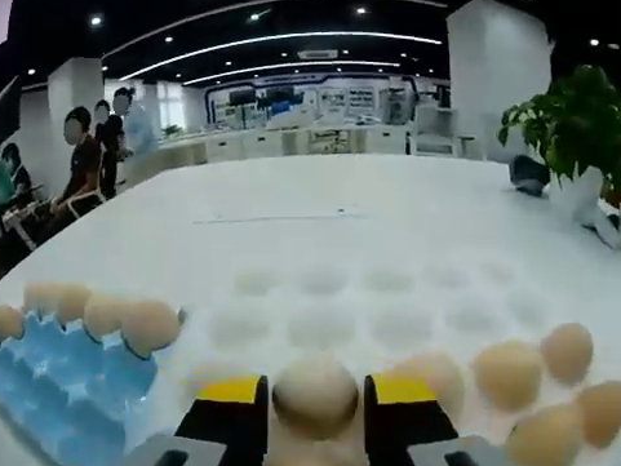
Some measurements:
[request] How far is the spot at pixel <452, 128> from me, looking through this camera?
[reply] About 250 cm.
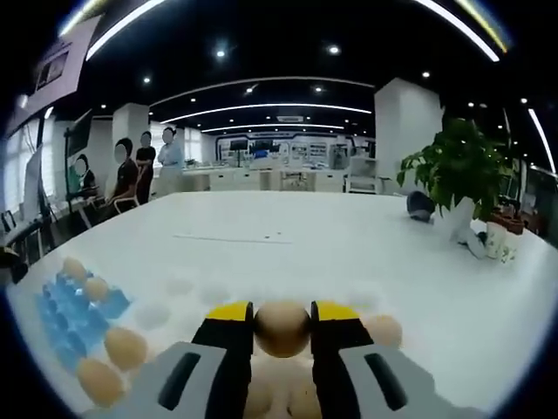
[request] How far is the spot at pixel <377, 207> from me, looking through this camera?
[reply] About 66 cm.
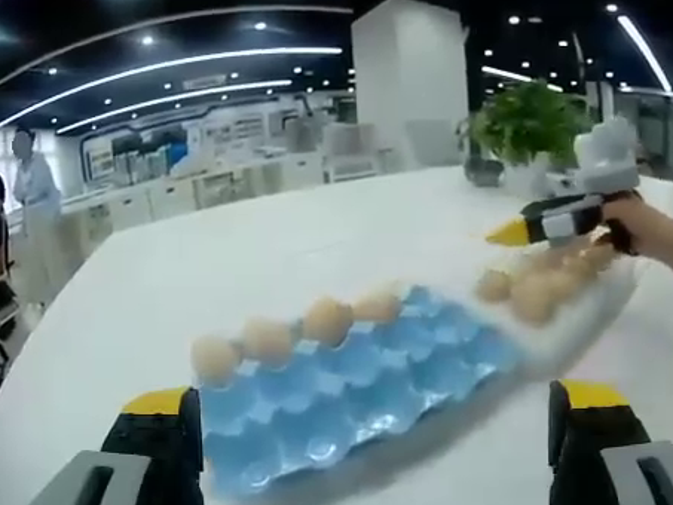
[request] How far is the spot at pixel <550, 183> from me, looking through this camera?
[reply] About 74 cm.
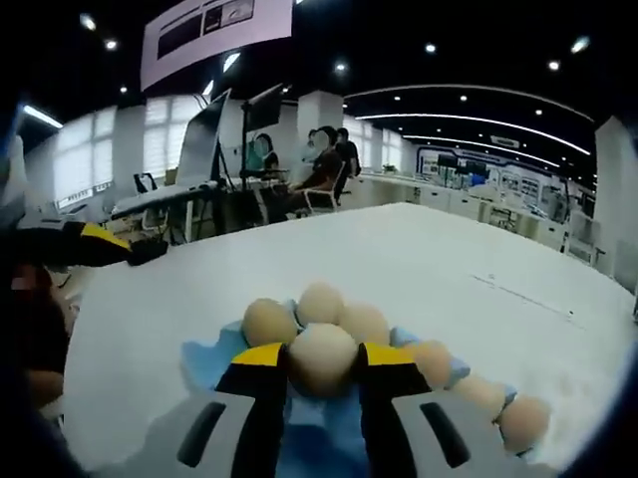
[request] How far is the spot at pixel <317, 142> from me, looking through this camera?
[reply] About 200 cm.
